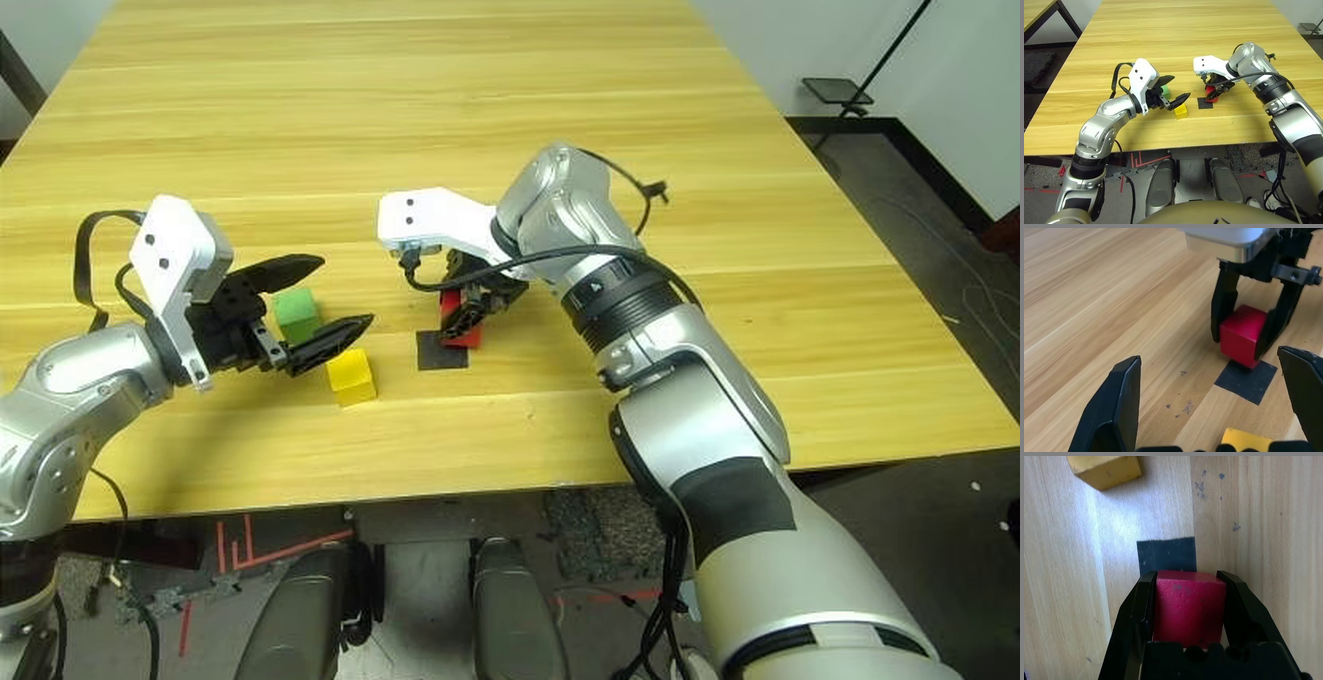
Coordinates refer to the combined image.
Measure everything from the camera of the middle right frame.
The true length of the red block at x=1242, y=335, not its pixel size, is 0.057 m.
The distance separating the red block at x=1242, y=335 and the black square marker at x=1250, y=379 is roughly 0.056 m.
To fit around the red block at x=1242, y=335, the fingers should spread 0.038 m.
